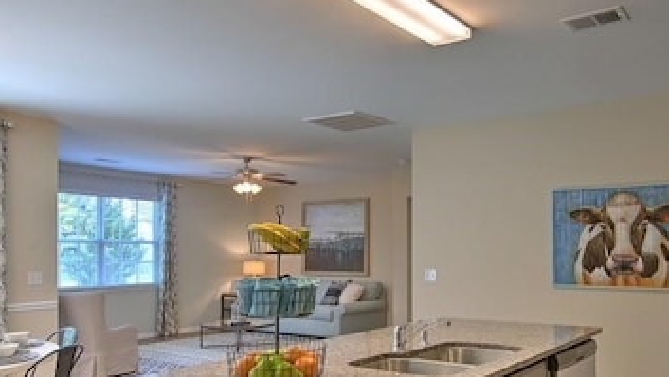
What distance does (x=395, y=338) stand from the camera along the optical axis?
3.04 meters

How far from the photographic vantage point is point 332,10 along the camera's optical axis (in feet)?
10.5

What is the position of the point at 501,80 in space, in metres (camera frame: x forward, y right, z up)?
(4.24, 1.26, 0.80)

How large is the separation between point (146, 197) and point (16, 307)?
13.5ft

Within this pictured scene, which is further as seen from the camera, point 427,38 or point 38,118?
point 38,118

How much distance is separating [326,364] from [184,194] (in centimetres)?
800

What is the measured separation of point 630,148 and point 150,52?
3.63m

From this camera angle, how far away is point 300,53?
3.87 m

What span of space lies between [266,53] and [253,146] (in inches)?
131

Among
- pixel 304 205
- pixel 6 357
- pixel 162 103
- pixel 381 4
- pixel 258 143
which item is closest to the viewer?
pixel 381 4

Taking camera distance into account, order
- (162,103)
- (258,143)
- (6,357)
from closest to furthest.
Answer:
1. (6,357)
2. (162,103)
3. (258,143)

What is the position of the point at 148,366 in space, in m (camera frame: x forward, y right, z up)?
(6.95, -2.14, -2.11)

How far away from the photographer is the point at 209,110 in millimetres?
5457

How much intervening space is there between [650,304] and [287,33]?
341cm

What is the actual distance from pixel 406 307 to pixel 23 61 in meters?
5.94

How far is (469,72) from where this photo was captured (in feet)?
13.5

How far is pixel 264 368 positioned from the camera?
2131 millimetres

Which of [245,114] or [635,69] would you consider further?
[245,114]

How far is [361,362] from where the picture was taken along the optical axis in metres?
2.55

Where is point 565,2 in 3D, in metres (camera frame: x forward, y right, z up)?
(2.92, 1.20, 0.96)

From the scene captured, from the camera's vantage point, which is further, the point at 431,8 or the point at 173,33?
the point at 173,33

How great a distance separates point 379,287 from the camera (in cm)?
932

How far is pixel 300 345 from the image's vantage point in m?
2.43
